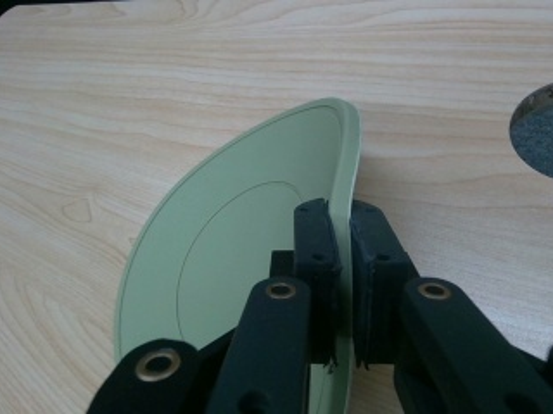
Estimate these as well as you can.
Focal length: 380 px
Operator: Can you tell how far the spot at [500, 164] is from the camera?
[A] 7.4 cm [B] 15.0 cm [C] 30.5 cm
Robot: [B]
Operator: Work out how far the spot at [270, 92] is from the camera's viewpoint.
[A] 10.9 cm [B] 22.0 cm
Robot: [B]
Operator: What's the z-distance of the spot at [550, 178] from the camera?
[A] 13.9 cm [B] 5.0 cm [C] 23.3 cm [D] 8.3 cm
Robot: [A]
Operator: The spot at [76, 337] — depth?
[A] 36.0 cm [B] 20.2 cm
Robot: [B]
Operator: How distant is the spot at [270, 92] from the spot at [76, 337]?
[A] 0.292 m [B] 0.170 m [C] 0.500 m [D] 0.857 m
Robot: [B]
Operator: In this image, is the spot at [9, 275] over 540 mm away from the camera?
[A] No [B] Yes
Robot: [A]
